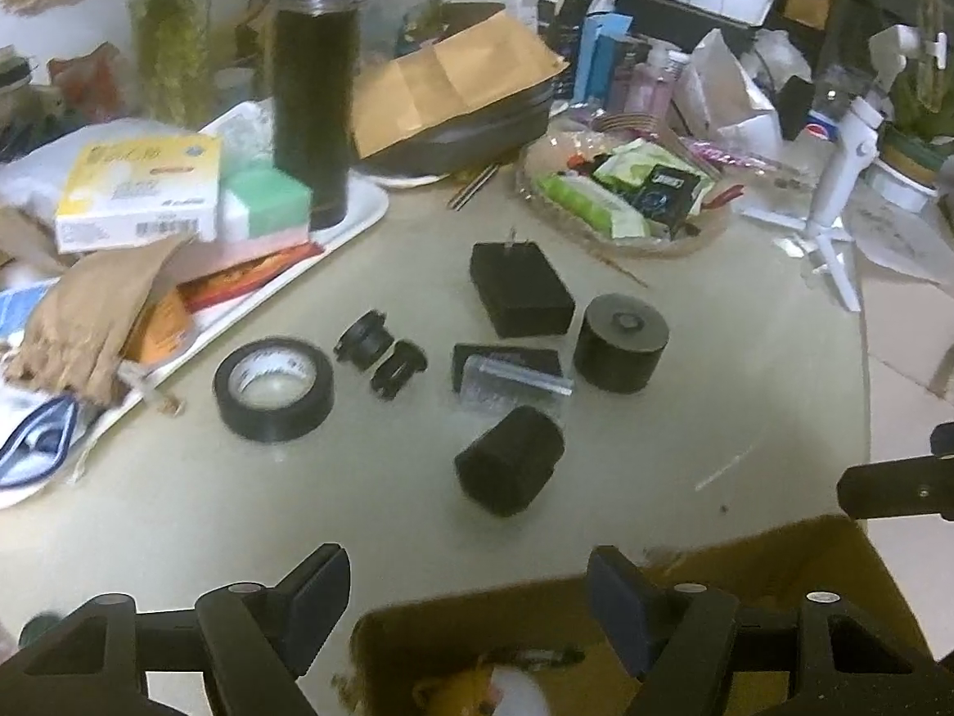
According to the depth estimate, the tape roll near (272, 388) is 36.6 cm from the camera.
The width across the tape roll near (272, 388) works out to 7.0 cm.
